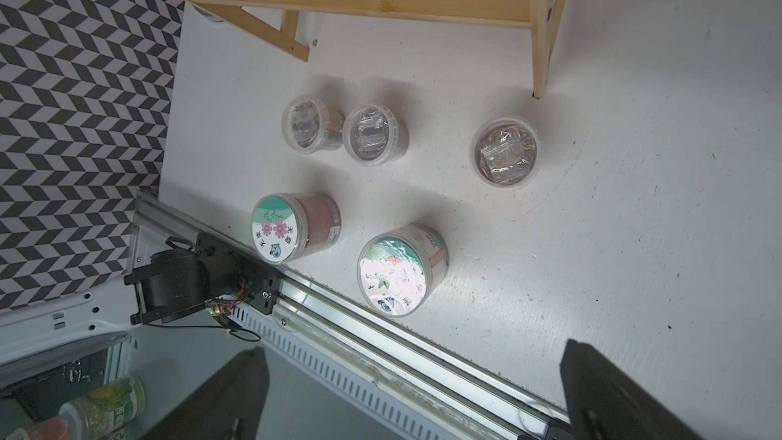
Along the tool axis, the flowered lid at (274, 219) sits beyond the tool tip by 10.0in.
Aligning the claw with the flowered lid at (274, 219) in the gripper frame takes 5.9in left and 4.6in down.
